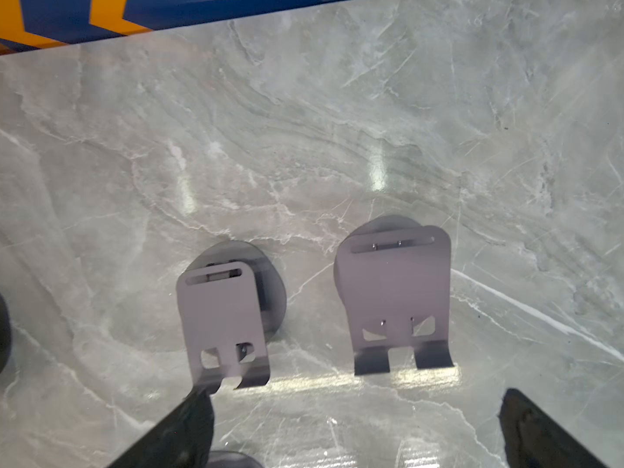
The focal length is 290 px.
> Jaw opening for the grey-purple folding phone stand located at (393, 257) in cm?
6.1cm
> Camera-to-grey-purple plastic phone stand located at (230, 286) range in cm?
21.5cm
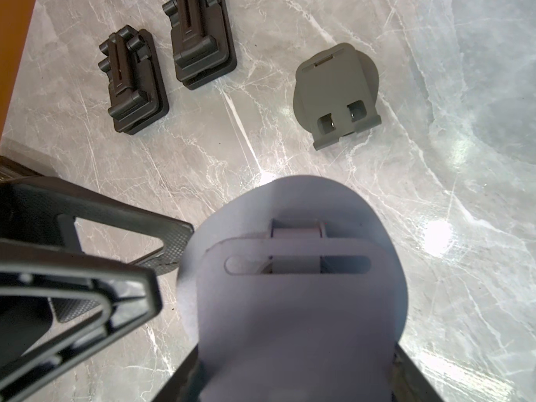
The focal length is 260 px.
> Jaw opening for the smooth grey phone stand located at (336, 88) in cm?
8.7cm
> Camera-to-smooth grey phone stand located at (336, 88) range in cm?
23.9cm
